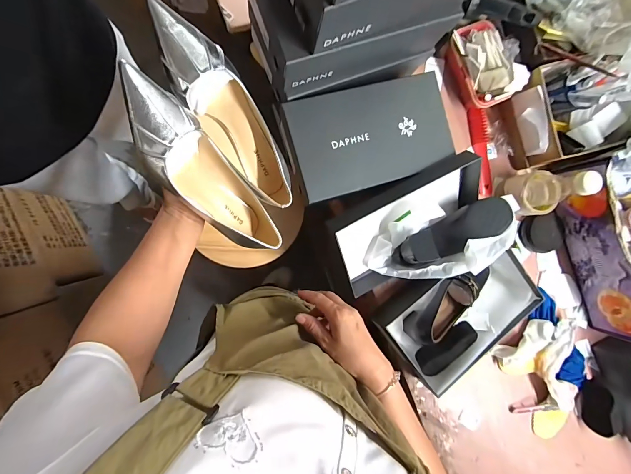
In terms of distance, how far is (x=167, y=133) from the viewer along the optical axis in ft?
1.08

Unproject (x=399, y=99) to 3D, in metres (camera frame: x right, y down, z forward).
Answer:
(0.155, -0.254, 0.585)

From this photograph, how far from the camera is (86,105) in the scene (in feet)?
1.57

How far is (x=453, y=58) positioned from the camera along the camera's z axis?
0.66 meters

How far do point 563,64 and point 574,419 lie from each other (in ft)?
2.61

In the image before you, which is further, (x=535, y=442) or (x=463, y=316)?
(x=535, y=442)

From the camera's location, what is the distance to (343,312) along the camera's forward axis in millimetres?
414

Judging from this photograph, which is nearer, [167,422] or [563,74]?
[167,422]

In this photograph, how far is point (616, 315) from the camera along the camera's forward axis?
2.259 feet

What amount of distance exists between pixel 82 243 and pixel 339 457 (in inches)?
48.37

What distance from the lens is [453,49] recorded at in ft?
2.10

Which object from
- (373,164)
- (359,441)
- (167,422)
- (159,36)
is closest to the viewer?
(167,422)

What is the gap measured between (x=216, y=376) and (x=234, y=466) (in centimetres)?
7.6

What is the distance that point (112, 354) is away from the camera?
0.29 m

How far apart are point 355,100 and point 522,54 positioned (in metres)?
0.36

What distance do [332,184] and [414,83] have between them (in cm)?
25.0

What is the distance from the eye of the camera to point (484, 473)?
27.80 inches

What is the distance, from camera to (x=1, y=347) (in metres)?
0.64

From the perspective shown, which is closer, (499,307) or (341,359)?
(341,359)

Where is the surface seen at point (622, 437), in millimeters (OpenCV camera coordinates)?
(743, 485, 763)

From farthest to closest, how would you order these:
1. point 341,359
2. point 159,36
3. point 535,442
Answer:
1. point 535,442
2. point 341,359
3. point 159,36

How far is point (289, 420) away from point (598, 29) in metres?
0.81

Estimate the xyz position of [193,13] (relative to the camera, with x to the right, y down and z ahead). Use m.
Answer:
(-0.449, -0.822, 1.161)
